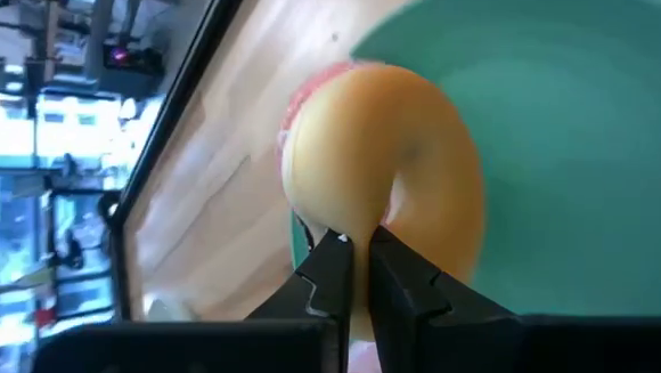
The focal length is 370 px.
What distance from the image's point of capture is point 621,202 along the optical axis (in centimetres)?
11.7

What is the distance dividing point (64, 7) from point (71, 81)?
2.217 ft

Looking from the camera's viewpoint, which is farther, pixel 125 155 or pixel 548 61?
pixel 125 155

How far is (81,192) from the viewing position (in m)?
3.83

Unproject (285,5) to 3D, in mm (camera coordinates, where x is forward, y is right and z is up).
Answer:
(265, -33, 131)

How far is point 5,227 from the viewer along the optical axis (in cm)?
350.3

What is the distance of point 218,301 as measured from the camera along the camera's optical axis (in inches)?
14.43

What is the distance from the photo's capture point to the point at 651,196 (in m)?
0.11

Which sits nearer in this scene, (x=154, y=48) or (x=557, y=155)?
(x=557, y=155)

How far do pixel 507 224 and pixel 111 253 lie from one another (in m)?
0.75

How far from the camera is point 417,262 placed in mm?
80

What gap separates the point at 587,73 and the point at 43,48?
13.316 feet

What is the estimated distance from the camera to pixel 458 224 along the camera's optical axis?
110mm

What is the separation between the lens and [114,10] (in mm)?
2970

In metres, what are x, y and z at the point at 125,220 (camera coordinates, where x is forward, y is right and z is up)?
(0.700, -0.389, -0.065)

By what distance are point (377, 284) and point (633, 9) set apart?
0.381 feet

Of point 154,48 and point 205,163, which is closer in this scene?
point 205,163

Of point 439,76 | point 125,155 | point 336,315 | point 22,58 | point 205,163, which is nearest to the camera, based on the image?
point 336,315

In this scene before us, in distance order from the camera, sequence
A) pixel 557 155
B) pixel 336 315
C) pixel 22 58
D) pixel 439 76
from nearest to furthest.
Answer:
pixel 336 315 → pixel 557 155 → pixel 439 76 → pixel 22 58

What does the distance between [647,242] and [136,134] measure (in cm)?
406.4

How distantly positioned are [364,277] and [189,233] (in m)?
0.38

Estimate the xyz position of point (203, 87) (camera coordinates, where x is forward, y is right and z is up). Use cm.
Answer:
(39.2, -13.5, 10.5)

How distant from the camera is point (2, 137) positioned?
365.8 centimetres
